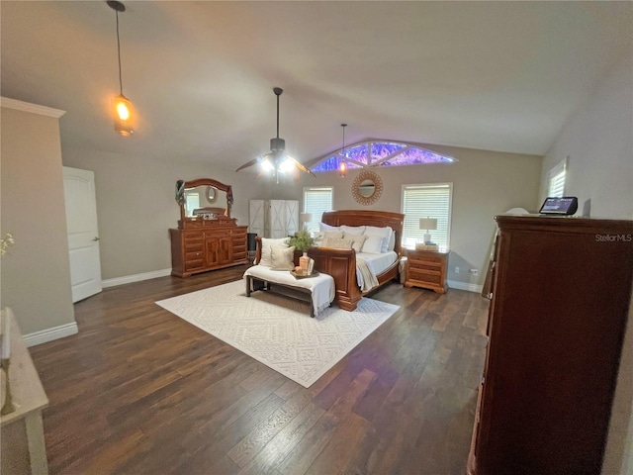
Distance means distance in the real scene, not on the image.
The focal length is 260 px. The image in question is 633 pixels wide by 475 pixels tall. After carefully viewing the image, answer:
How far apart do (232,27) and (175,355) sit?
297 cm

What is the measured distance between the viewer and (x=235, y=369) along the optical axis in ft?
7.91

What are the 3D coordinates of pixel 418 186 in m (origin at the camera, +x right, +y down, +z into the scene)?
(2.08, -1.04, 5.30)

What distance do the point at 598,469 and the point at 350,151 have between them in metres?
5.85

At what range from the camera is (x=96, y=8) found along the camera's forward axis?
204 cm

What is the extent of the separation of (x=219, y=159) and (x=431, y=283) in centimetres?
519

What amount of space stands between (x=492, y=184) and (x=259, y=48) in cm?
430

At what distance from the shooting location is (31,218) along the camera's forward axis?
2676 mm

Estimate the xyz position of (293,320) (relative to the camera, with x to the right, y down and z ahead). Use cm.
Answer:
(-31, 108, 342)

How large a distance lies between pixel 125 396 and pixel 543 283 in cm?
290

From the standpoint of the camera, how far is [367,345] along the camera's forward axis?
9.42 ft

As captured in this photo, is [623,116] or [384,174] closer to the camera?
[623,116]

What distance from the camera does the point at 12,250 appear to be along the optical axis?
260 centimetres

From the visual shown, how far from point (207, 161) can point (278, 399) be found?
5417 millimetres

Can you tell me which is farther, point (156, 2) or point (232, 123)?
point (232, 123)

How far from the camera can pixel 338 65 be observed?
2248mm

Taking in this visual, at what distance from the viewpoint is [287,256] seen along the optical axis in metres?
4.12

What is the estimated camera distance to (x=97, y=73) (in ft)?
9.20

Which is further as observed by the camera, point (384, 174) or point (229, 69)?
point (384, 174)

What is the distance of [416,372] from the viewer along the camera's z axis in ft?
7.93

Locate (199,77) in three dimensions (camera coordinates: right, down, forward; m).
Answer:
(-1.36, -1.86, 3.03)

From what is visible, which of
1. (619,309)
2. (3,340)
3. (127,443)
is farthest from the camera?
(127,443)

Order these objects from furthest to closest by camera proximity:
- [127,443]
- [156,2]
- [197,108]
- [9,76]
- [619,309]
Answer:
[197,108]
[9,76]
[156,2]
[127,443]
[619,309]
